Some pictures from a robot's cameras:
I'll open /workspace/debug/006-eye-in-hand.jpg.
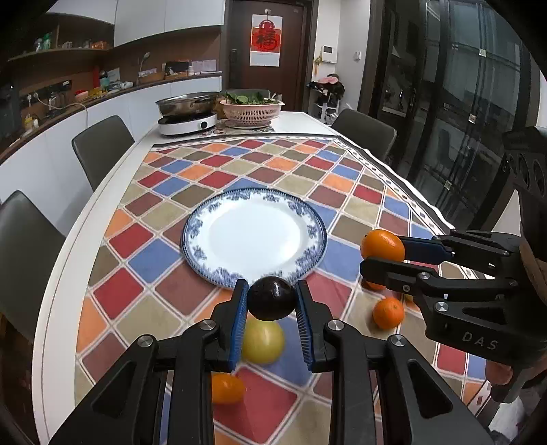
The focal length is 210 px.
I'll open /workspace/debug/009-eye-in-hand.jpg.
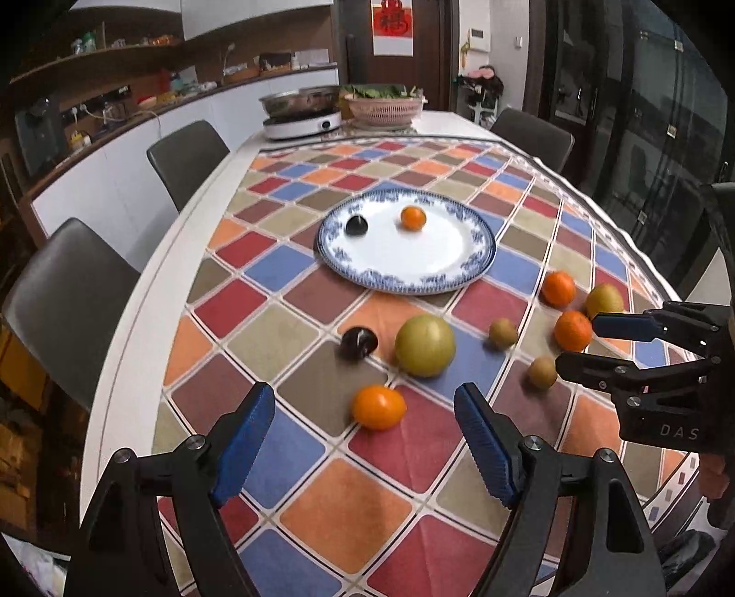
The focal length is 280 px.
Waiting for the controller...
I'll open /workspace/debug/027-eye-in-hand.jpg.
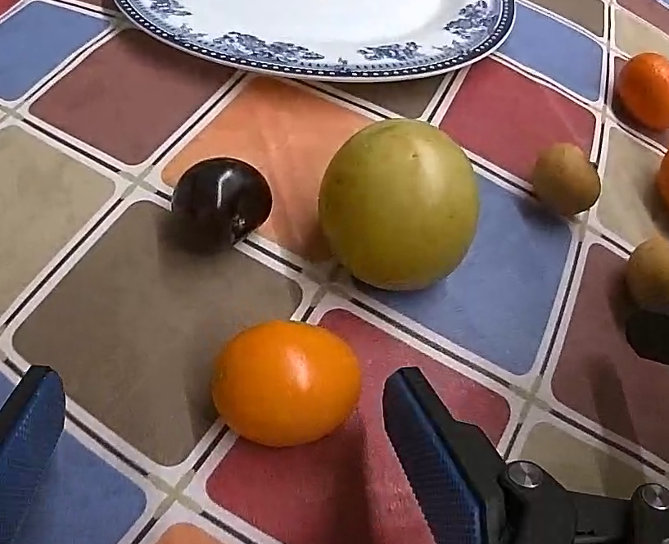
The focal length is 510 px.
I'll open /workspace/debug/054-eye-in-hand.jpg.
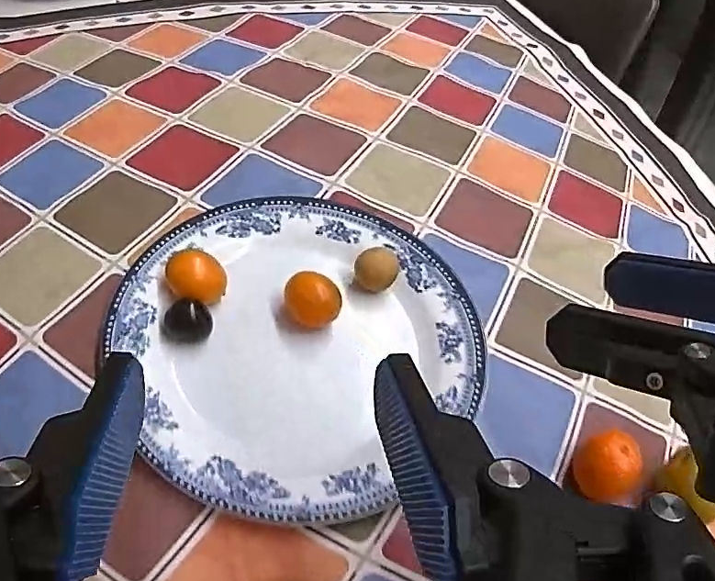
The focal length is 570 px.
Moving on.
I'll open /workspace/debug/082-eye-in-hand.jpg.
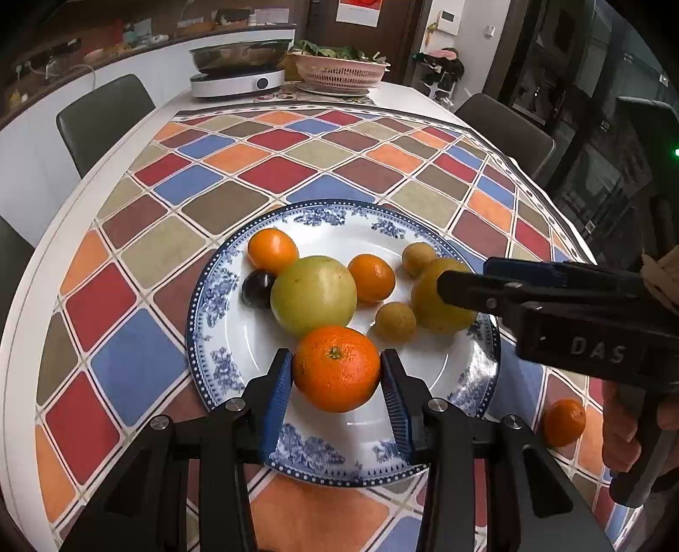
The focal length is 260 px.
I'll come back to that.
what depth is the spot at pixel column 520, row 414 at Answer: Depth: 14.4 centimeters.
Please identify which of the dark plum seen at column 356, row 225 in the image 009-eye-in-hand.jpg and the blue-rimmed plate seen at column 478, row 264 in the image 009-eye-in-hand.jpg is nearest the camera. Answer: The blue-rimmed plate is nearer the lens.
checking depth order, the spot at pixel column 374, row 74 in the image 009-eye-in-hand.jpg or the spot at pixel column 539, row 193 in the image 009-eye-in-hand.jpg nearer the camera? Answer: Should be the spot at pixel column 539, row 193 in the image 009-eye-in-hand.jpg.
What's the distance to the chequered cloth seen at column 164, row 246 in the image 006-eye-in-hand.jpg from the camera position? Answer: It's 29.6 centimeters away.
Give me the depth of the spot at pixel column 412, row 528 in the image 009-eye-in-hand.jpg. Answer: It's 14.7 centimeters away.
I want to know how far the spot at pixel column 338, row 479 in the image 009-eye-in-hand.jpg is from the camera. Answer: 17.4 centimeters from the camera.
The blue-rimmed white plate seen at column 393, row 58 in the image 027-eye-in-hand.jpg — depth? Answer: It's roughly 19.7 centimeters from the lens.
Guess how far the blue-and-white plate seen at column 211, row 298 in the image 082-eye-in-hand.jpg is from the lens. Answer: Around 16.0 centimeters.
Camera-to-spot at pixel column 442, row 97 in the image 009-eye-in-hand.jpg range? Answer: I'd estimate 185.5 centimeters.
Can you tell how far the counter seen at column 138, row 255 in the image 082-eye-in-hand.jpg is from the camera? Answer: About 18.6 centimeters.
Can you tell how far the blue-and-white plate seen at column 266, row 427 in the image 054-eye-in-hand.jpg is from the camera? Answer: About 29.1 centimeters from the camera.
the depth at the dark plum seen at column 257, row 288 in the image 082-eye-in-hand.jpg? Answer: It's 16.0 centimeters away.
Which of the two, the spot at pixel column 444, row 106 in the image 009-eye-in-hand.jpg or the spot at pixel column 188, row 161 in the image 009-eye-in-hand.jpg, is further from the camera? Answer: I'd go with the spot at pixel column 444, row 106 in the image 009-eye-in-hand.jpg.
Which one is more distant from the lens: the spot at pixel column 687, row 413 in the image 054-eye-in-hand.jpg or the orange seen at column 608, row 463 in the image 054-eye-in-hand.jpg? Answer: The farther one is the orange seen at column 608, row 463 in the image 054-eye-in-hand.jpg.
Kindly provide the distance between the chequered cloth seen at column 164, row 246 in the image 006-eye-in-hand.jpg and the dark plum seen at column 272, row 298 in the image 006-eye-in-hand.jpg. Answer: About 25.3 centimeters, straight-line.
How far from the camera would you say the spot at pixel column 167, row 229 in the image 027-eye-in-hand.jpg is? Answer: Around 15.9 centimeters.
